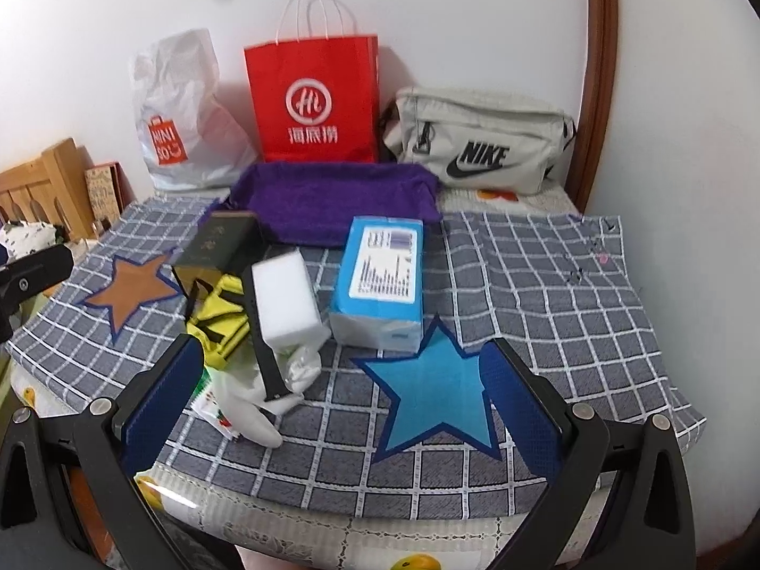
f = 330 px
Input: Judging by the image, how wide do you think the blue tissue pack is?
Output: 3.4 inches
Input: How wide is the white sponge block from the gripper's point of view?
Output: 2.1 inches
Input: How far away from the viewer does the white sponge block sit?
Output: 10.7 inches
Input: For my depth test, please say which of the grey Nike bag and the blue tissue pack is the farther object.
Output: the grey Nike bag
